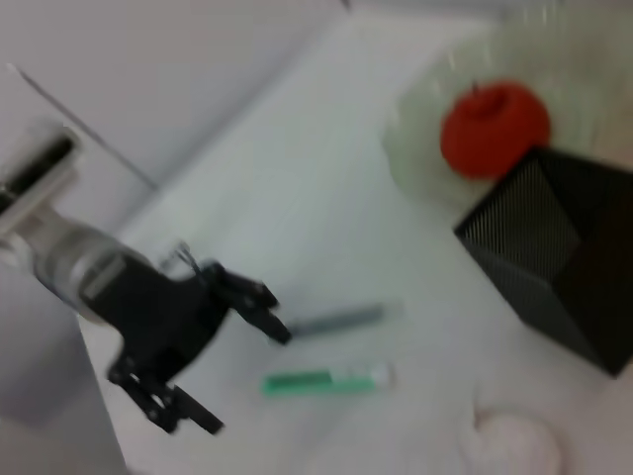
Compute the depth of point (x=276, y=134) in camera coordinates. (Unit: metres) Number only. 0.782
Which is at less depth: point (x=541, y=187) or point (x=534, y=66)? point (x=541, y=187)
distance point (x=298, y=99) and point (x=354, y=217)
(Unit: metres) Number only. 0.294
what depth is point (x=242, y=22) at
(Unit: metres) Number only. 0.860
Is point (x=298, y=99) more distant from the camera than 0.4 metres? Yes.
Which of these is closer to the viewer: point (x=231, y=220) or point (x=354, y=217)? point (x=354, y=217)
